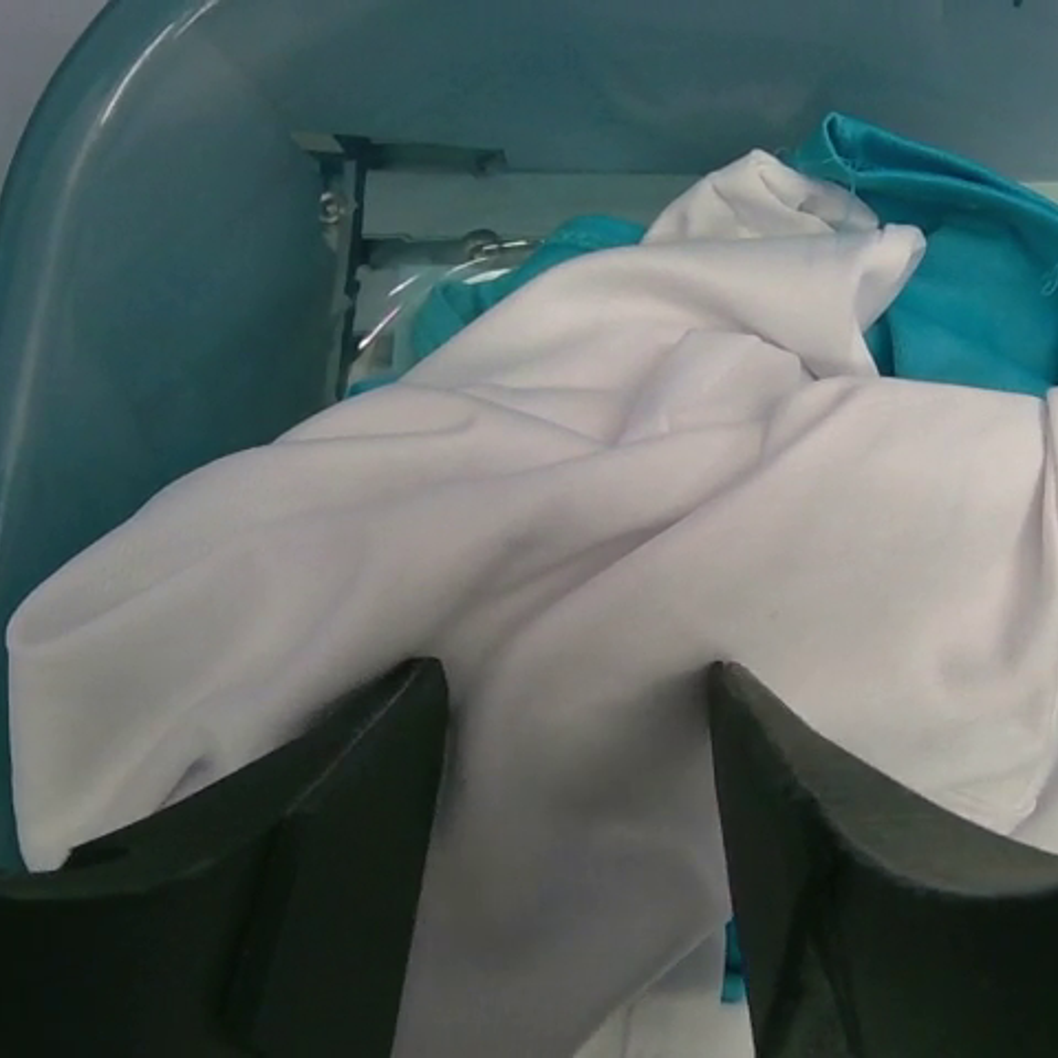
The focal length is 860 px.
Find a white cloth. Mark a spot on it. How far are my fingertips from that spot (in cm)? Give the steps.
Where the fingertips would meet: at (575, 678), depth: about 14.8 cm
White cloth: at (660, 472), depth: about 14.8 cm
Forward = object depth - fingertip depth = 14.8 - 14.8 = 0.0 cm
Right of the fingertips: about 1.5 cm
Down from the fingertips: about -3.5 cm
Total distance = sqrt(forward^2 + right^2 + down^2) = sqrt(0.0^2 + 1.5^2 + (-3.5)^2) = 3.8 cm
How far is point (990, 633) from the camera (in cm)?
15.8
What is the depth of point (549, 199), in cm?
22.1
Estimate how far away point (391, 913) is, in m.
0.108
